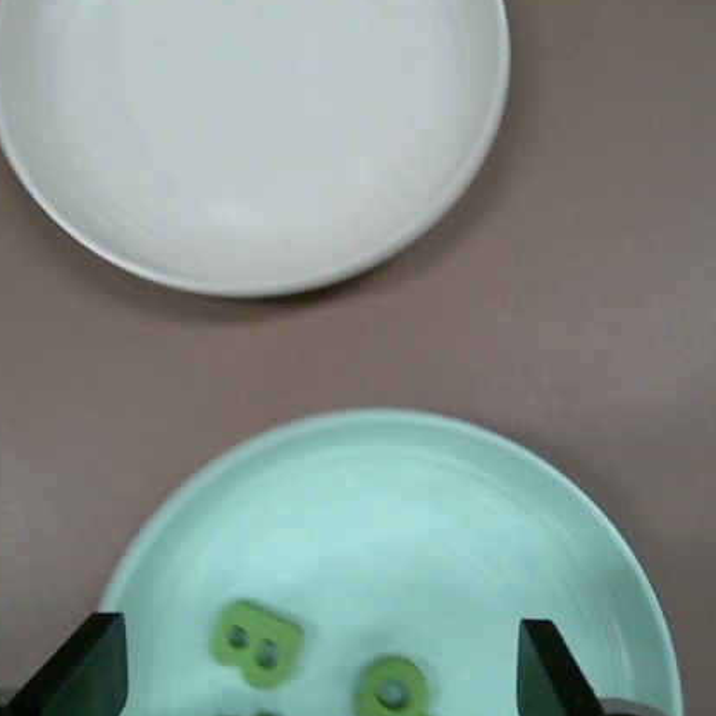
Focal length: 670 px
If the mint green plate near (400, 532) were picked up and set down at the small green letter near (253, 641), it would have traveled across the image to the left.
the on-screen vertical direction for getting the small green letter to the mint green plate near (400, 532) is up
